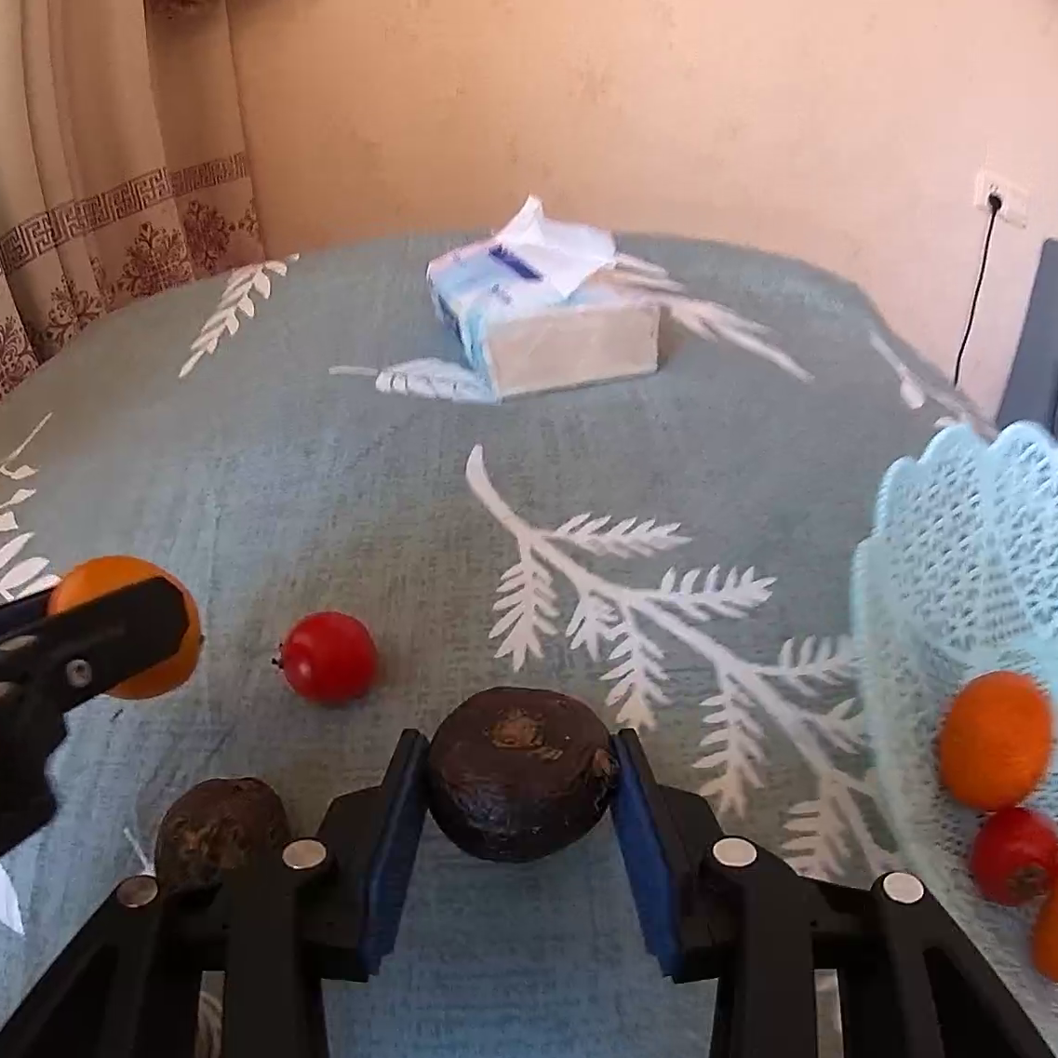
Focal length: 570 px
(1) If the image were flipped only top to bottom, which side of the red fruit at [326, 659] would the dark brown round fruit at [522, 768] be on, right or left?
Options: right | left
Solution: right
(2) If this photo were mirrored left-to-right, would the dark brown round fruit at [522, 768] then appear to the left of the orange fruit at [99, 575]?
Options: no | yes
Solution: yes
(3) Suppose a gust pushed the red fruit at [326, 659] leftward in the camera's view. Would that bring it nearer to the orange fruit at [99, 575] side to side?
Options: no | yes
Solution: yes
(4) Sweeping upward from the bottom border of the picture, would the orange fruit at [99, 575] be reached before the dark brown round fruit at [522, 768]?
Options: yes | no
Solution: no
